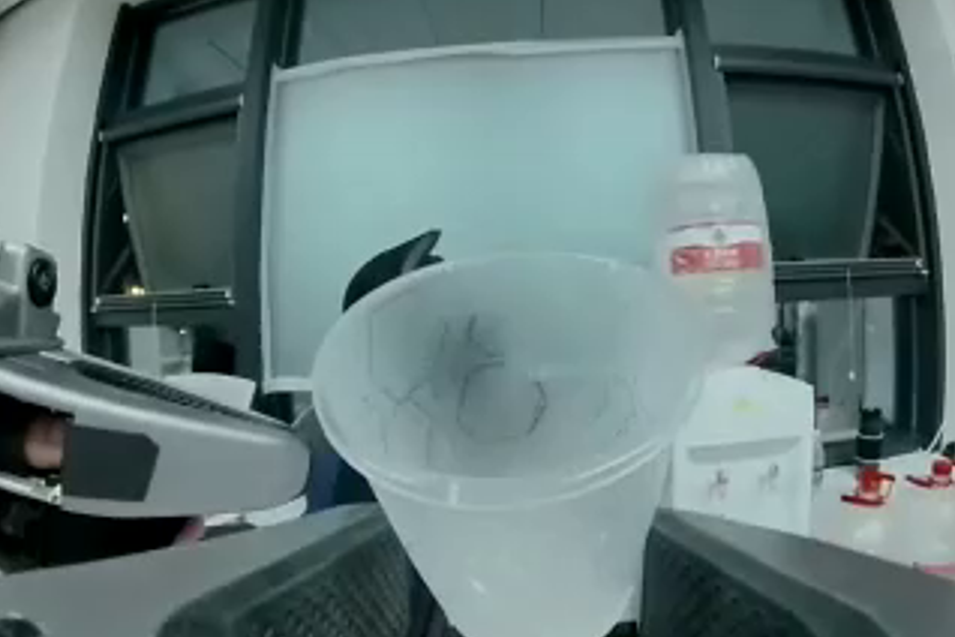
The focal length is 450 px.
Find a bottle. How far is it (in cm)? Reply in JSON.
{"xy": [716, 259], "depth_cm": 87.3}
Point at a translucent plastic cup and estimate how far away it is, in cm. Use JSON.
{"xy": [512, 404], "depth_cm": 10.2}
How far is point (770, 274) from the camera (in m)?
0.899
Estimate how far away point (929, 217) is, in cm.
142.6
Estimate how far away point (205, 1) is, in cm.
164.3
